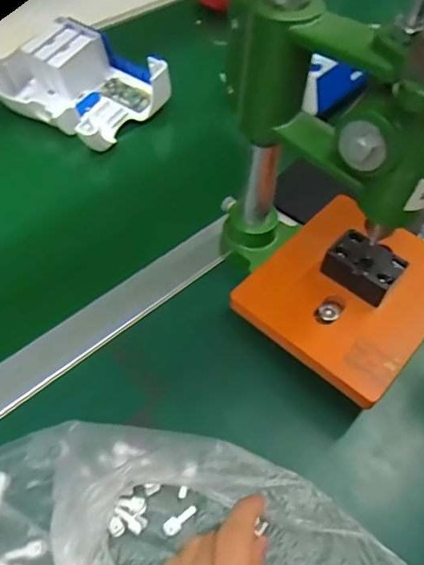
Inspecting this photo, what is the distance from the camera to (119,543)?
12.14 inches

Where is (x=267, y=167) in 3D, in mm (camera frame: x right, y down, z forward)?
(44, -90, 376)

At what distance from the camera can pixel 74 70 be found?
56.0cm

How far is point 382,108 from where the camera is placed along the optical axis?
0.843ft

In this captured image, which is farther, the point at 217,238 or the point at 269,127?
the point at 217,238

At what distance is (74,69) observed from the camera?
0.56 m

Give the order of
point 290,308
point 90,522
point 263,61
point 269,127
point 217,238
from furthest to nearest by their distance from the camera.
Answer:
1. point 217,238
2. point 290,308
3. point 269,127
4. point 263,61
5. point 90,522

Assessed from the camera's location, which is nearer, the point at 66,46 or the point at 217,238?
the point at 217,238

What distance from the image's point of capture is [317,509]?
0.32 m

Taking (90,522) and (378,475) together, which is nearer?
(90,522)

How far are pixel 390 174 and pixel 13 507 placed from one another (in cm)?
31.1

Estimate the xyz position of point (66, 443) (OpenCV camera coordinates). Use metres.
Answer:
(-0.099, 0.110, 0.324)

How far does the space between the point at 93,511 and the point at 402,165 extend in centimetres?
26.2

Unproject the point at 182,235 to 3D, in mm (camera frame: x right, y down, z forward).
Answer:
(-48, -78, 796)

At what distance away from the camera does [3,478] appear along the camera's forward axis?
0.32 m

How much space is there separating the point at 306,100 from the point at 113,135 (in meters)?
0.22

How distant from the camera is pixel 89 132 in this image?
0.51 m

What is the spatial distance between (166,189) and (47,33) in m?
0.27

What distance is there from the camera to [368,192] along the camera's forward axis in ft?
0.99

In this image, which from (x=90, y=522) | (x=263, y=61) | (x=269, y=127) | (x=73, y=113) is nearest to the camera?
(x=90, y=522)

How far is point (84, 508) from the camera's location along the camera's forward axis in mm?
266

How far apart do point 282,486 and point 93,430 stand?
0.453 feet

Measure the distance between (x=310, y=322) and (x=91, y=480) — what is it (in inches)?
7.57
